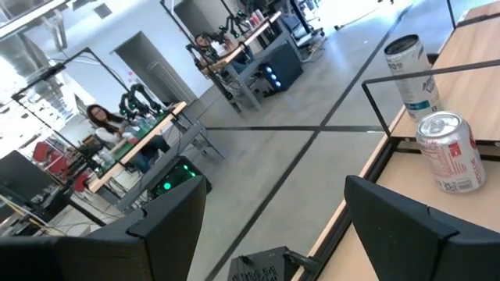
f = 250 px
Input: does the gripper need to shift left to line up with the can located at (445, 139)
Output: No
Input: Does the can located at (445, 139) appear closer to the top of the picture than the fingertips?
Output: Yes.
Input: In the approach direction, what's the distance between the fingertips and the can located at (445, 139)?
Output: 247 millimeters forward.
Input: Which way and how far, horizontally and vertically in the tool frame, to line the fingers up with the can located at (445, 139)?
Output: 269 millimeters right / 63 millimeters down.
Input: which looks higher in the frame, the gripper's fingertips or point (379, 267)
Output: The gripper's fingertips.
